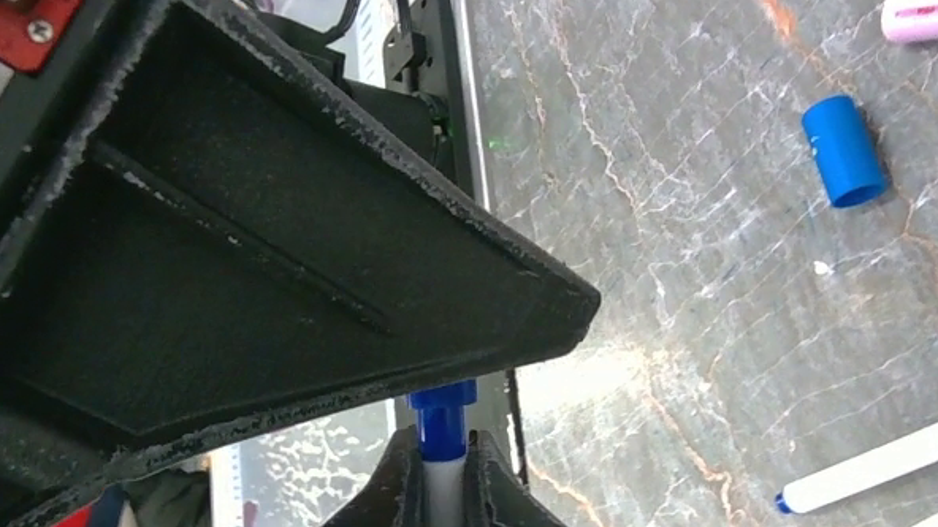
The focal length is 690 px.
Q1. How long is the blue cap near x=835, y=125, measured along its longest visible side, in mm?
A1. 33 mm

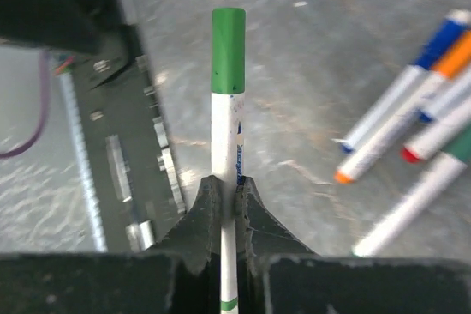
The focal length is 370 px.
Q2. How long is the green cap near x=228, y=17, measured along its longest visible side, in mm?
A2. 30 mm

